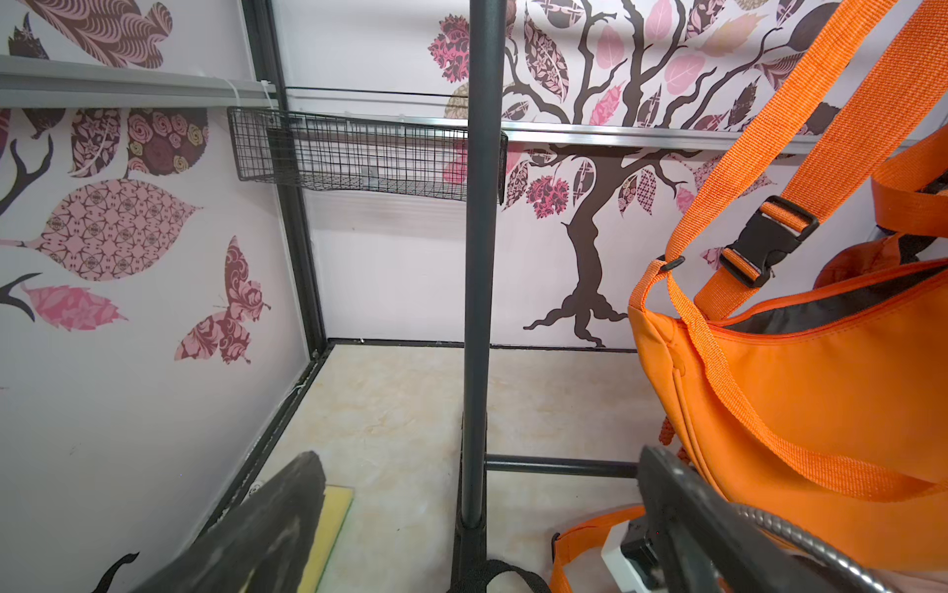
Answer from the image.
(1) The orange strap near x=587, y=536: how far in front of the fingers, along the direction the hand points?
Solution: about 16.7 centimeters
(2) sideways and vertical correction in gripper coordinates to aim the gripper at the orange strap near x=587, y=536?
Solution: 13.4 centimeters right / 34.8 centimeters down
